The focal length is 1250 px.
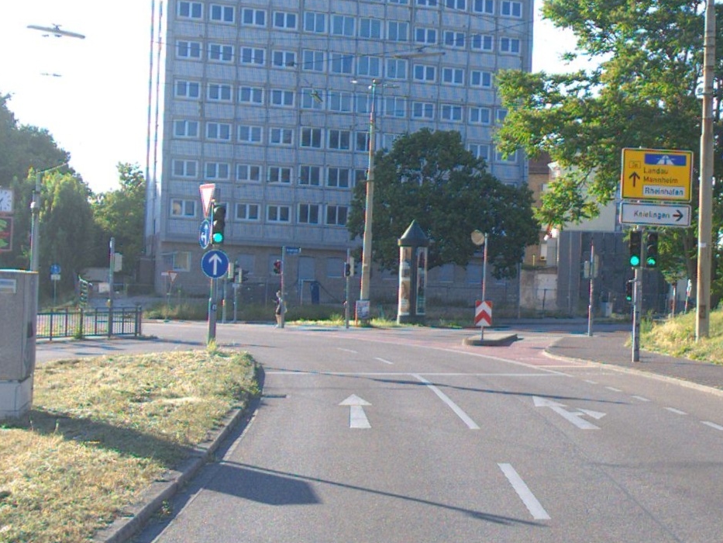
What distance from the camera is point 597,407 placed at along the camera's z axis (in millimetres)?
17511

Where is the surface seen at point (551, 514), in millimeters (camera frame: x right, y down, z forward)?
(1359, 1659, 8851)

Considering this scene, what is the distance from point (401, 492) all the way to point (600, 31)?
45.9 metres

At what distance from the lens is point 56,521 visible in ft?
25.7

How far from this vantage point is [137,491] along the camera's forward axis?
30.5 feet

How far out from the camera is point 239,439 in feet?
44.8

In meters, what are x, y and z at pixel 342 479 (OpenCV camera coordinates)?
(-0.16, 1.67, 10.58)

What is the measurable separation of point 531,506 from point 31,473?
12.8ft

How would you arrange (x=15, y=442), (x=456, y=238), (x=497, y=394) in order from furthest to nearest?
(x=456, y=238)
(x=497, y=394)
(x=15, y=442)

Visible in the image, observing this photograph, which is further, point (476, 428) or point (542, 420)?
point (542, 420)

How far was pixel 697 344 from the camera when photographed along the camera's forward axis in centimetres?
3185

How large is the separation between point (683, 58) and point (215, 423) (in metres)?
39.4

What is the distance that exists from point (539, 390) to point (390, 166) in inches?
2362

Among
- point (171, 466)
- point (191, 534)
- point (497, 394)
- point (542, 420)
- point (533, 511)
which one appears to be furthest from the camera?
point (497, 394)

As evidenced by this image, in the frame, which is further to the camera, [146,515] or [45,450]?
[45,450]

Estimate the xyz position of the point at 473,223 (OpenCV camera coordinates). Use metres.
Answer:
(6.96, -2.91, 78.06)

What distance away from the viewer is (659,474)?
1095 cm

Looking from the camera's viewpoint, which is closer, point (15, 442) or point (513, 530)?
point (513, 530)

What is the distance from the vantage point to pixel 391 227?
7680 centimetres

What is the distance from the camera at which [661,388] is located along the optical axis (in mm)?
21174

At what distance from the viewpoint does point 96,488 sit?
364 inches

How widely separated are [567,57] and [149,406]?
144 ft

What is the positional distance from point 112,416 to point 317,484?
4404mm
